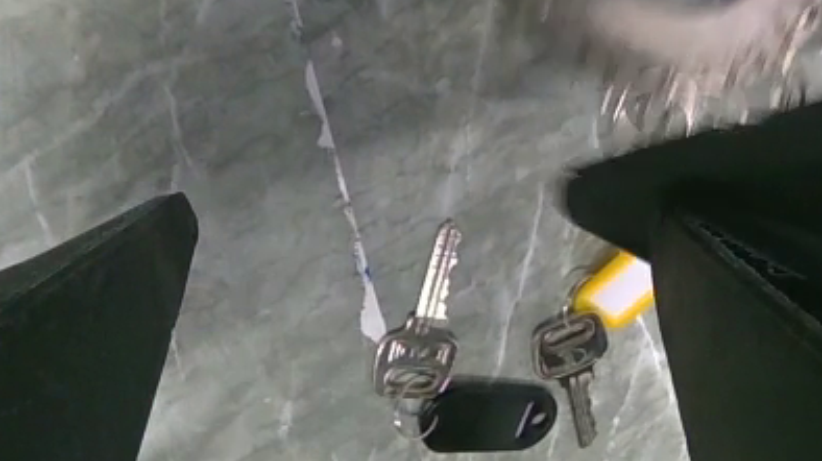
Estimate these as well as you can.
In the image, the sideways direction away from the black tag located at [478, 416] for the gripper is left.
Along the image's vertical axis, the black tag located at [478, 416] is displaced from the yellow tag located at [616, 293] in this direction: down.
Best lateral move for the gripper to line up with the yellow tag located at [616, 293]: right.
